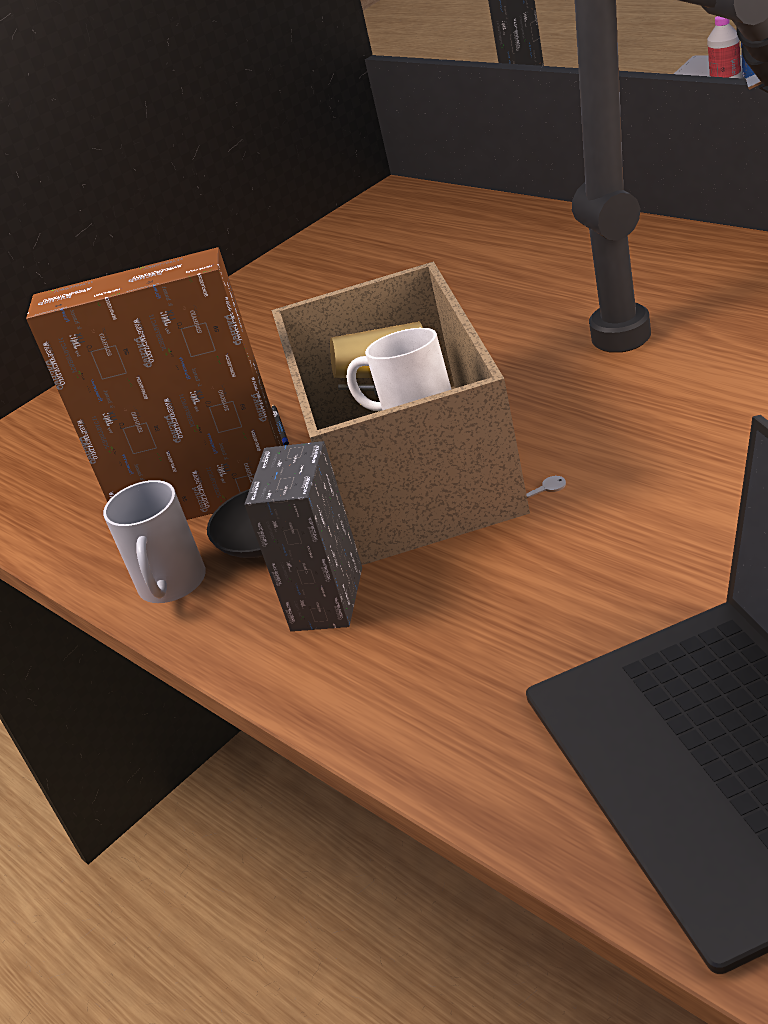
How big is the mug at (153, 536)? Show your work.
Actual size ≈ 13.3 cm
Opposite edges: (131, 485), (181, 597)
Size in pixels = √((181 − 131)² + (597 − 485)²) = 123 px
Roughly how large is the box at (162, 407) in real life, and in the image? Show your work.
Actual size ≈ 29.8 cm
Opposite edges: (119, 272), (198, 516)
Size in pixels = √((198 − 119)² + (516 − 272)²) = 256 px
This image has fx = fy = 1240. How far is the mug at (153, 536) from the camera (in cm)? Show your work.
Depth = focal length × actual size / size in pixels = 1240 × 13.3 / 123 = 134.1 cm
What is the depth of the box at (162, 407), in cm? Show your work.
Depth = focal length × actual size / size in pixels = 1240 × 29.8 / 256 = 144.3 cm
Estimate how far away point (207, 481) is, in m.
1.422
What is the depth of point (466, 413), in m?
1.231
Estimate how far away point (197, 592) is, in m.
1.336
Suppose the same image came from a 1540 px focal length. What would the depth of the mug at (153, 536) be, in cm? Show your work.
Depth = focal length × actual size / size in pixels = 1540 × 13.3 / 123 = 166.5 cm
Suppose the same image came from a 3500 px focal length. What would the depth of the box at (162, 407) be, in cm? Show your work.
Depth = focal length × actual size / size in pixels = 3500 × 29.8 / 256 = 407.4 cm
